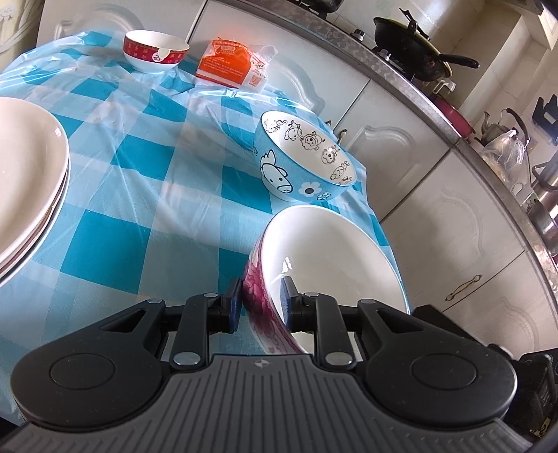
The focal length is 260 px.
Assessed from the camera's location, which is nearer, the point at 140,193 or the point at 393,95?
the point at 140,193

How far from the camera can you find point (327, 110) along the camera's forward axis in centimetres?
52.9

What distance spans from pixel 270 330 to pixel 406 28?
77.3cm

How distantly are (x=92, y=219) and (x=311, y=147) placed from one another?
0.237 metres

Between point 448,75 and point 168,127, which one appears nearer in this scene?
point 168,127

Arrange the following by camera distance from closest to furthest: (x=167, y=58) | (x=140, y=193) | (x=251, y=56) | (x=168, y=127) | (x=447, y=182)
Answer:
(x=140, y=193) < (x=168, y=127) < (x=167, y=58) < (x=251, y=56) < (x=447, y=182)

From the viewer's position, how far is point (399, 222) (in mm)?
774

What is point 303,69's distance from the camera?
452 millimetres

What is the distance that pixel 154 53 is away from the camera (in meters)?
0.265

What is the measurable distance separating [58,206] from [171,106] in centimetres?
20.4

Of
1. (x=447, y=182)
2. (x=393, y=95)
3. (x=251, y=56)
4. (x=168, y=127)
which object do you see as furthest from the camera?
(x=447, y=182)

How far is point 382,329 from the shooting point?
6.9cm

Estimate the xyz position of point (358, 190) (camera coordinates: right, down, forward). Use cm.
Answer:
(14.1, -4.2, 37.9)

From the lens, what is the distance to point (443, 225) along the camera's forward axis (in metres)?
0.617

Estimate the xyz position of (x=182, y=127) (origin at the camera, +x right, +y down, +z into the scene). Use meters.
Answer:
(-0.089, -0.094, 0.249)

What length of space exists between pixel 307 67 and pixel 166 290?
1.586 feet

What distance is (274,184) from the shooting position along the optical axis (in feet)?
0.723

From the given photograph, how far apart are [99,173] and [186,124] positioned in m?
0.122

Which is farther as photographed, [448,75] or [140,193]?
[448,75]

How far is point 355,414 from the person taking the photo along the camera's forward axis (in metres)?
0.038

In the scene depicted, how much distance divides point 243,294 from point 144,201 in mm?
103

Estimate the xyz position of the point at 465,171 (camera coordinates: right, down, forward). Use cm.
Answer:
(56.9, -13.0, 56.4)

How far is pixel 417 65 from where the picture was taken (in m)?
0.551
